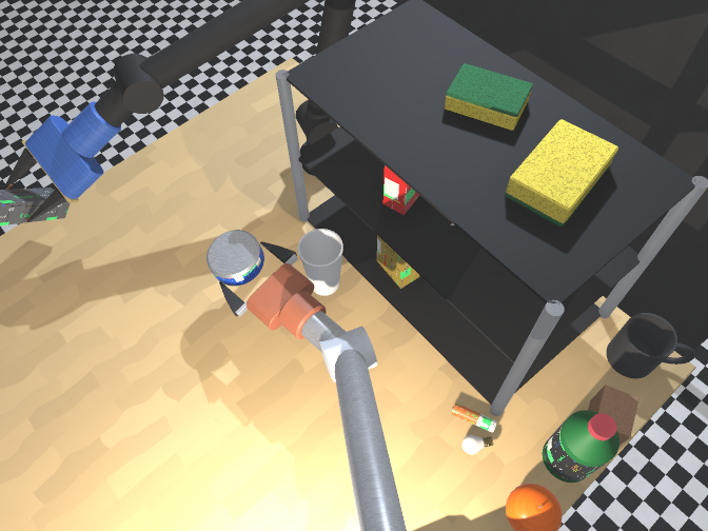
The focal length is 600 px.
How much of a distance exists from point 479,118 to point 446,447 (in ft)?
1.54

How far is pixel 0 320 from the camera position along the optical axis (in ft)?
3.31

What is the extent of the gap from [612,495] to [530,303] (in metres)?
0.91

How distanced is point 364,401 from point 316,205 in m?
0.50

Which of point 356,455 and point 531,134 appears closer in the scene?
point 356,455

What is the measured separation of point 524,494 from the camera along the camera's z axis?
0.80 meters

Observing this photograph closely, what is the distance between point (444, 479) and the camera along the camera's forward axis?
86.4 cm

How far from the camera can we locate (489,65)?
2.695 ft

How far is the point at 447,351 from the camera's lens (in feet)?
3.15

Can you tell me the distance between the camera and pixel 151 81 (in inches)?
33.26

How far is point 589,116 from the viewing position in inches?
30.24

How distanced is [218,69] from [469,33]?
164.8 centimetres

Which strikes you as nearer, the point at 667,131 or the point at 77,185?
the point at 77,185

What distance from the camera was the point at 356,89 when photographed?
2.641ft

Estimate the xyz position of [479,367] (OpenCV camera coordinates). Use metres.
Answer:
(0.196, 0.159, 0.946)

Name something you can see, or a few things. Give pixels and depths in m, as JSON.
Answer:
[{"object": "can", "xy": [235, 257], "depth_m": 0.906}, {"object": "battery", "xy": [474, 417], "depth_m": 0.892}, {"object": "mug", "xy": [649, 341], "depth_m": 0.951}, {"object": "cup", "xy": [320, 253], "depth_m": 1.004}]

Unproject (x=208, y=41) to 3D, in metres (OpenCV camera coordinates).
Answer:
(-0.208, -0.319, 0.847)

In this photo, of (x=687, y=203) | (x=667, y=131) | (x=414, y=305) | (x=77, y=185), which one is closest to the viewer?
(x=687, y=203)
